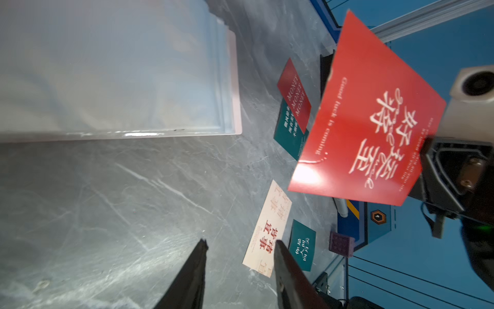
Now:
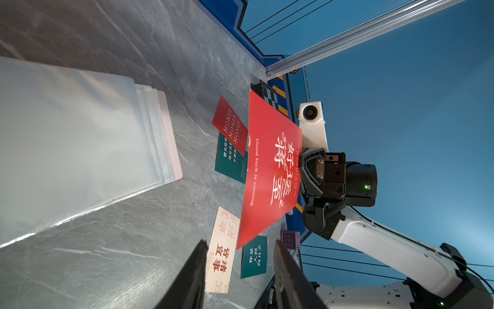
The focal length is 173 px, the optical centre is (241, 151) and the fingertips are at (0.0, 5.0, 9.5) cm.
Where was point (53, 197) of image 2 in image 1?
[120, 103]
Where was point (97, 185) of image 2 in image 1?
[162, 108]
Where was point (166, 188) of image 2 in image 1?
[225, 139]
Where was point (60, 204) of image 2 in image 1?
[125, 113]
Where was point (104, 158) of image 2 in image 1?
[171, 82]
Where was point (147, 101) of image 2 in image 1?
[218, 36]
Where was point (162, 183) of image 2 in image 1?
[222, 132]
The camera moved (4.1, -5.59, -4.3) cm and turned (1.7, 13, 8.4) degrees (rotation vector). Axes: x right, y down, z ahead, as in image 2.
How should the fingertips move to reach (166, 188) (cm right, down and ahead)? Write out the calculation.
In image 1: (225, 139)
Lens distortion: small, but non-square pixels can throw off triangulation
Estimated depth: about 27.8 cm
Right of the camera: about -12.1 cm
Down from the camera: about 5.4 cm
Offset = (right, down, depth) - fingertips = (-12.1, 5.4, 27.8) - (0.0, 5.0, 9.5) = (-12.1, 0.4, 18.3) cm
Between the fingers? no
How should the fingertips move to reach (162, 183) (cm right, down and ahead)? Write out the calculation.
In image 1: (222, 132)
Lens distortion: small, but non-square pixels can throw off triangulation
Estimated depth: about 26.3 cm
Right of the camera: about -12.0 cm
Down from the camera: about 4.4 cm
Offset = (right, down, depth) - fingertips = (-12.0, 4.4, 26.3) - (0.0, 5.0, 9.5) = (-12.0, -0.6, 16.8) cm
Between the fingers? no
